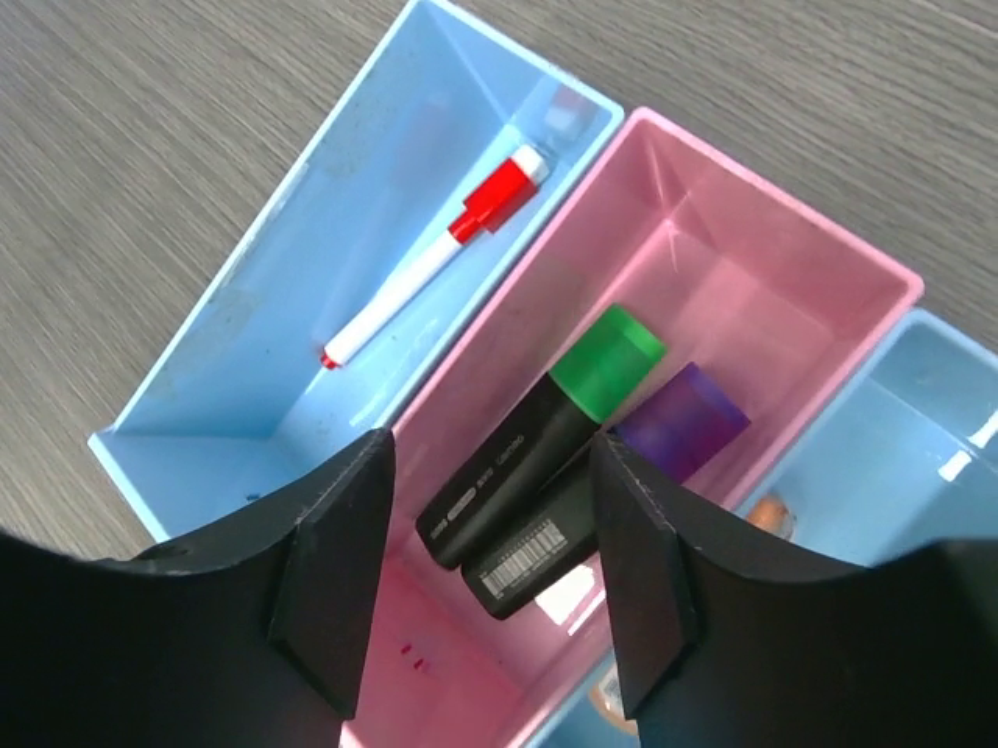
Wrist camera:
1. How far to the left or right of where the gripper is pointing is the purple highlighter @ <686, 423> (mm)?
Right 60mm
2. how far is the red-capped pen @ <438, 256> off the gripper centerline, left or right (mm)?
Left 21mm
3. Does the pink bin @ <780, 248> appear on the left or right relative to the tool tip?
Right
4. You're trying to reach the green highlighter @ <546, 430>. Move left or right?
Right
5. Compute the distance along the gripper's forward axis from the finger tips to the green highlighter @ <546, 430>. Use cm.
~3.0cm
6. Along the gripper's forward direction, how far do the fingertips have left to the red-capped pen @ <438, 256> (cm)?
~9.5cm
